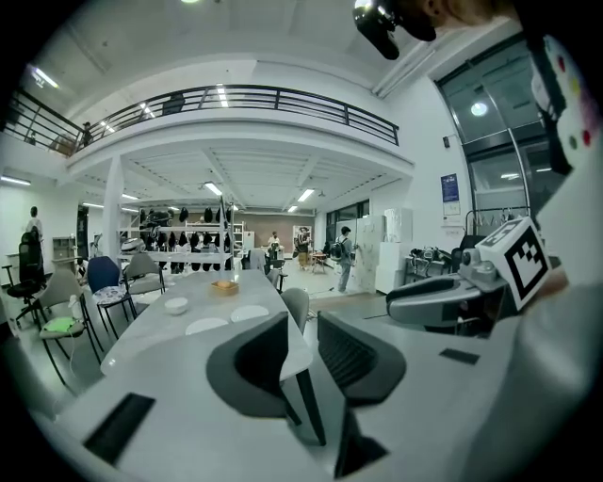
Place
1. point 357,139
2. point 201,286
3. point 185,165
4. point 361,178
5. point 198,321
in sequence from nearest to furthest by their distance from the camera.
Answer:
point 198,321 → point 201,286 → point 357,139 → point 185,165 → point 361,178

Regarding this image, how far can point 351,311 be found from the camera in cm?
189.6

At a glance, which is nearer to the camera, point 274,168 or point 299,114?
point 299,114

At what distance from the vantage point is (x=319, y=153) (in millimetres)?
1935

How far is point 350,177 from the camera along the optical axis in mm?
3249

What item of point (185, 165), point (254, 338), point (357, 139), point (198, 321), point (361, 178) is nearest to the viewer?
point (254, 338)

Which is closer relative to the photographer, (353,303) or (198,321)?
(198,321)

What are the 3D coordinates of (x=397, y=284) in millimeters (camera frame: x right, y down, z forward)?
(1666, 750, 2144)

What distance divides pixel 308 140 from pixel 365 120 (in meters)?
1.506

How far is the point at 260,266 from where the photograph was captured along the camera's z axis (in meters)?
2.254

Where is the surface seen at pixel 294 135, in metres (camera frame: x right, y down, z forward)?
(-0.094, -1.446, 1.649)

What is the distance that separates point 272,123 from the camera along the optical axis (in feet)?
5.127

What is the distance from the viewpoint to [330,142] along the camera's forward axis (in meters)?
1.773

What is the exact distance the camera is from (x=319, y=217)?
4.810m

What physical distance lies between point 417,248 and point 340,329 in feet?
9.716

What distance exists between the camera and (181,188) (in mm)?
3348

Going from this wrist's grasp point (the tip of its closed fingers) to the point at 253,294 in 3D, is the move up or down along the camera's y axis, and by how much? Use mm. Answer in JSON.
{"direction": "down", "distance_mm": 243}

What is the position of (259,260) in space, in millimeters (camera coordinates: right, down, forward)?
(-686, 303, 2261)

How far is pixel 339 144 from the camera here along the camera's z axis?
1809mm

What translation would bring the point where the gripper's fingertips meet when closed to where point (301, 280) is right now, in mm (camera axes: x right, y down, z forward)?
(-19, 1005, 3724)

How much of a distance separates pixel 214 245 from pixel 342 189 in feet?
12.237

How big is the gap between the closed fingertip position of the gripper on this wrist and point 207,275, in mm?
1238

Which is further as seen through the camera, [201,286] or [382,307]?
[382,307]

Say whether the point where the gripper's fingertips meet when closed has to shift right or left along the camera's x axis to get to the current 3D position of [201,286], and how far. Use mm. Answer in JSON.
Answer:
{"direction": "left", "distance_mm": 655}

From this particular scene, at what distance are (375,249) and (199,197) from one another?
3.177 metres

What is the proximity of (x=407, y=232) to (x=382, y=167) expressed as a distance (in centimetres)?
127.3

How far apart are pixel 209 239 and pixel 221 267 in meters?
0.759
